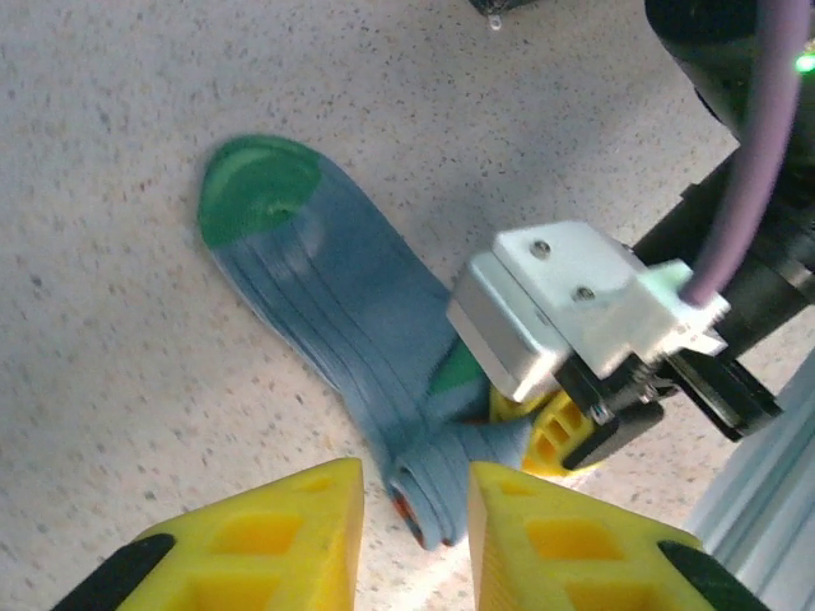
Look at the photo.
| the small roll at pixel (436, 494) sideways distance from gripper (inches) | right: 0.4 |
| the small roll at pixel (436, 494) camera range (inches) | 8.5 |
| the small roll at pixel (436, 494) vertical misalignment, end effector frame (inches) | down: 3.9 |
